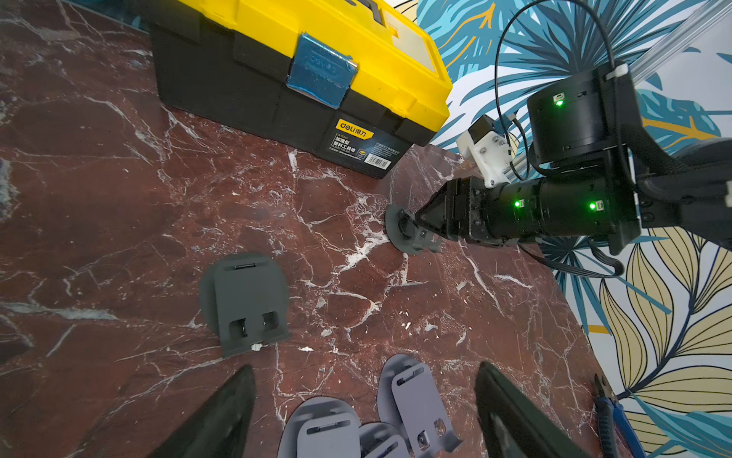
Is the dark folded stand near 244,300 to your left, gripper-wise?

Yes

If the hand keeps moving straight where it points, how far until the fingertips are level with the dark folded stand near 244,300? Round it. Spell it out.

Thirteen centimetres

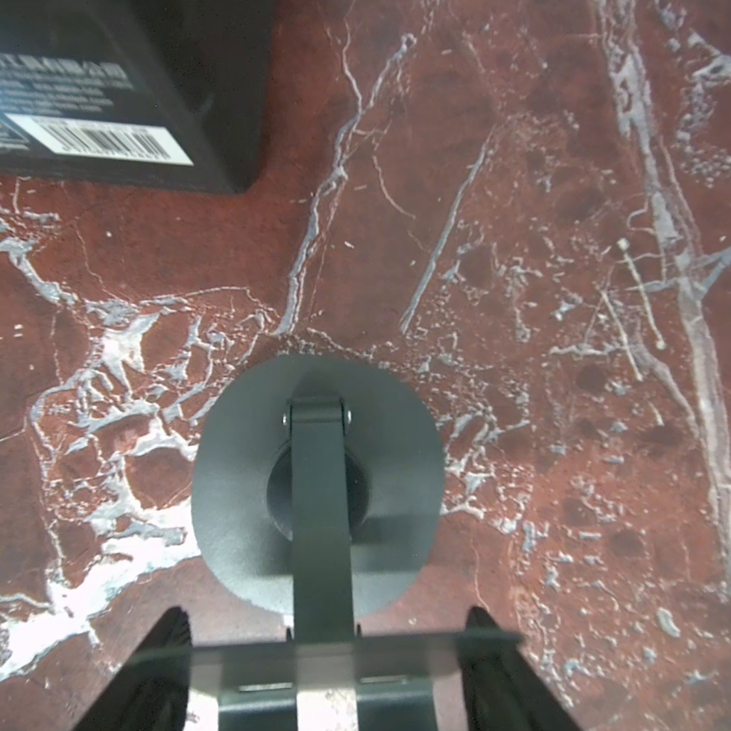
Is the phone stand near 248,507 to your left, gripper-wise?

Yes

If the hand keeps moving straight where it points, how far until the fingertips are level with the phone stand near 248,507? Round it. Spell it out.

Five centimetres

